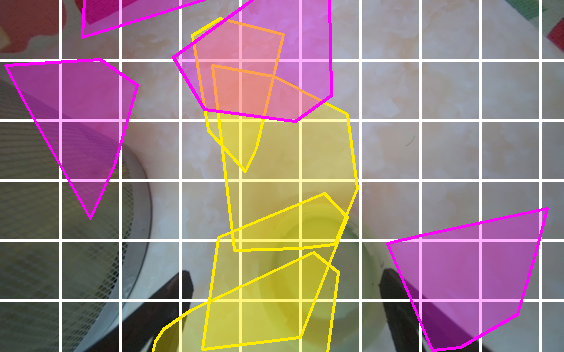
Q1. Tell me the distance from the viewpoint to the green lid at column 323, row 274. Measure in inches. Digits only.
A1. 5.1

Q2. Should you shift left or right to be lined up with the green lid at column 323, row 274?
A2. right

